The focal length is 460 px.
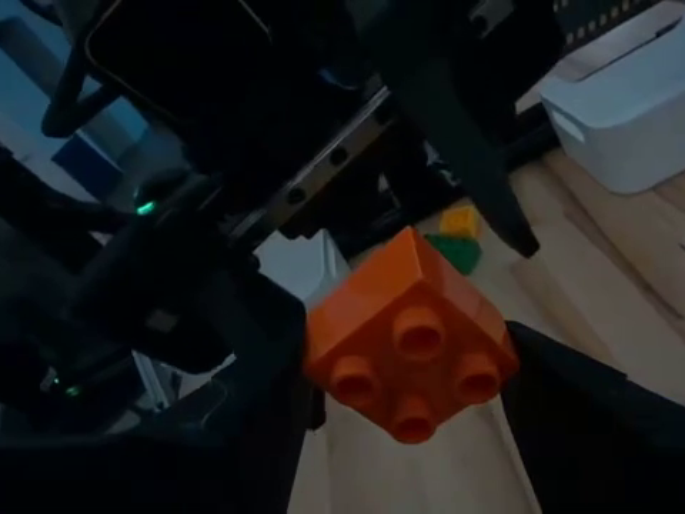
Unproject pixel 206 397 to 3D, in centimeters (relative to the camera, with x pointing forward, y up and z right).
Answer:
(6.8, -2.1, -2.0)

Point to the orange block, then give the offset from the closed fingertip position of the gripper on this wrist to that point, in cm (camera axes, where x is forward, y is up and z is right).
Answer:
[333,336], offset (-2.1, 0.4, -1.7)

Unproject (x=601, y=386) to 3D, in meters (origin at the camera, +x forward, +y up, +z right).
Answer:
(0.070, -0.020, 0.041)

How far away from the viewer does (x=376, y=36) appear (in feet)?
0.411

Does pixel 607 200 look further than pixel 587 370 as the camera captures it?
Yes

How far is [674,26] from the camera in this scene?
0.454 m

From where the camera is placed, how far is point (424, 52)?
0.123 m

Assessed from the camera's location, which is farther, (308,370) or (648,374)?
(648,374)

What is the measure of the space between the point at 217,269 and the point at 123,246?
0.035 metres

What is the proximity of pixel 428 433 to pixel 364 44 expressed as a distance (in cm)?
10.0

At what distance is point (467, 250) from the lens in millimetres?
442

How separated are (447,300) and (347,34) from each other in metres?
0.105

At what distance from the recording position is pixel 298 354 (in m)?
0.090

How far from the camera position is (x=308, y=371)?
0.292 ft

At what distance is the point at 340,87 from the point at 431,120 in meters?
0.050

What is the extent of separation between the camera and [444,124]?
11.4 centimetres

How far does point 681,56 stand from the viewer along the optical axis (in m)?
0.449
